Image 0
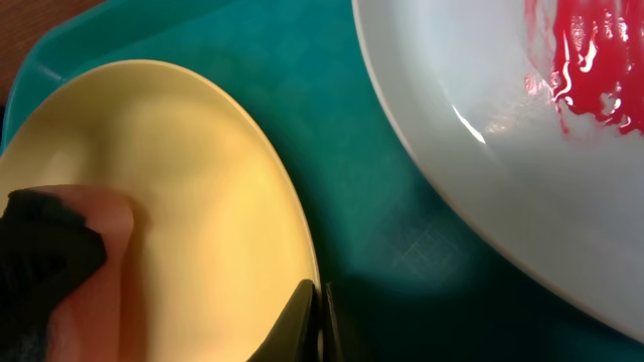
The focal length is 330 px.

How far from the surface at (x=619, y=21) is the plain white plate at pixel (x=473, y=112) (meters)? ~0.037m
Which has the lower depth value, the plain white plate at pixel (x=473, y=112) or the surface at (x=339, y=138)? the plain white plate at pixel (x=473, y=112)
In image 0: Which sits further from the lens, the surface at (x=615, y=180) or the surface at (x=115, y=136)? the surface at (x=115, y=136)
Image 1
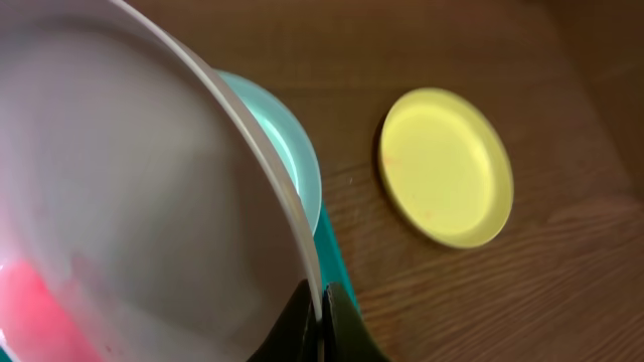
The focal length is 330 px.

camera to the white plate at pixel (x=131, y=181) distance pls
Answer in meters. ~0.127m
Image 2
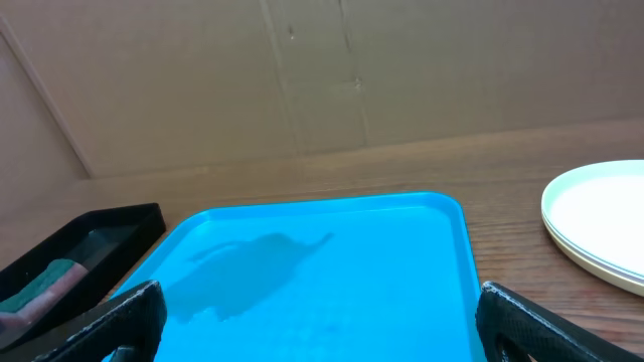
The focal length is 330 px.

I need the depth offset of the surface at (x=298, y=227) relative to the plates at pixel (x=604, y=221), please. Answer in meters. ~0.135m
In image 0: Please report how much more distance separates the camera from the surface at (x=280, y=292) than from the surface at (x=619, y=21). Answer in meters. ~0.034m
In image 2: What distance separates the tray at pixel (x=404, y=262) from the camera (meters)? ~0.344m
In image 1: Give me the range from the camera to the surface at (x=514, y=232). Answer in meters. ~0.384m
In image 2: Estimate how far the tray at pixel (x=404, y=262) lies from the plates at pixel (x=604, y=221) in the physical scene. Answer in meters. ~0.196m
